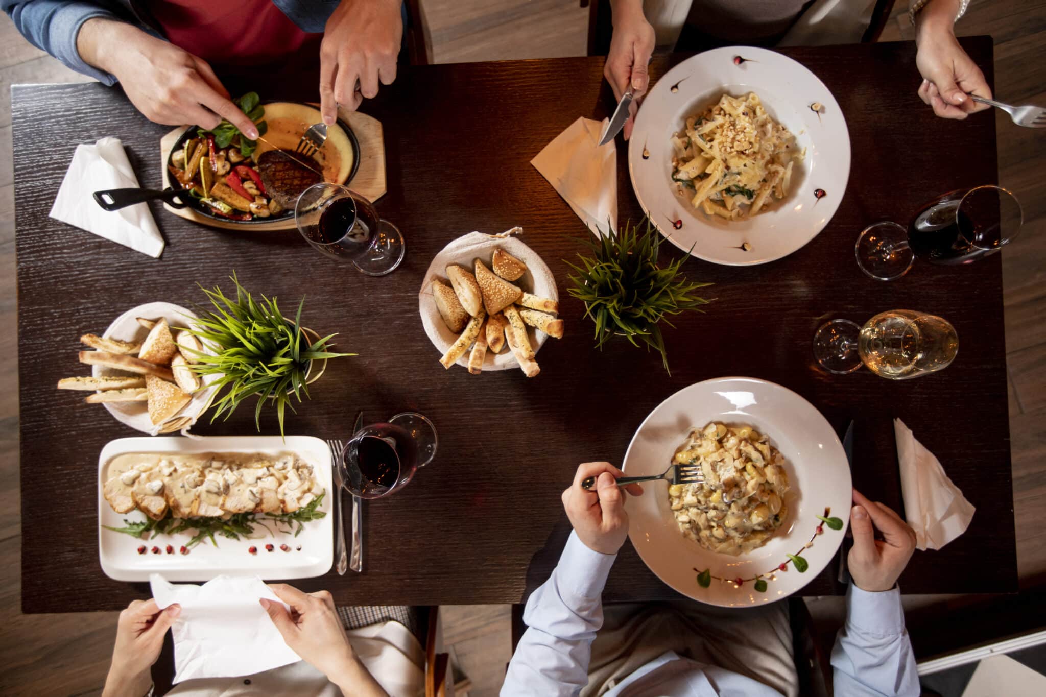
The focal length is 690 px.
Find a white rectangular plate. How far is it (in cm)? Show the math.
Pixel: (226, 549)
Opposite edges: (98, 528), (333, 515)
Span in pixels = √((333 - 98)² + (528 - 515)²) = 235 px
True span ≈ 30.5 cm
Distance from the camera = focal length × true span / span in pixels = 690 × 30.5 / 235 = 89.6 cm
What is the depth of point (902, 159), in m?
0.901
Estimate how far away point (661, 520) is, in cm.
86.9
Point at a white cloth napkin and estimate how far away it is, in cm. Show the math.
Pixel: (222, 628)
Opposite edges: (153, 596), (300, 659)
Span in pixels = √((300 - 153)² + (659 - 596)²) = 160 px
True span ≈ 21.4 cm
Distance from the camera = focal length × true span / span in pixels = 690 × 21.4 / 160 = 92.3 cm
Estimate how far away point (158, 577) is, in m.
0.884
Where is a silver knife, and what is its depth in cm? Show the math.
Pixel: (844, 543)
Opposite edges: (842, 582), (851, 421)
Span in pixels = √((851 - 842)² + (582 - 421)²) = 161 px
True span ≈ 20.9 cm
Distance from the camera = focal length × true span / span in pixels = 690 × 20.9 / 161 = 89.6 cm
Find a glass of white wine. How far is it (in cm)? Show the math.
Pixel: (887, 345)
Opposite edges: (814, 347), (958, 342)
Span in pixels = √((958 - 814)² + (347 - 342)²) = 144 px
True span ≈ 17.9 cm
Distance from the camera = focal length × true span / span in pixels = 690 × 17.9 / 144 = 85.8 cm
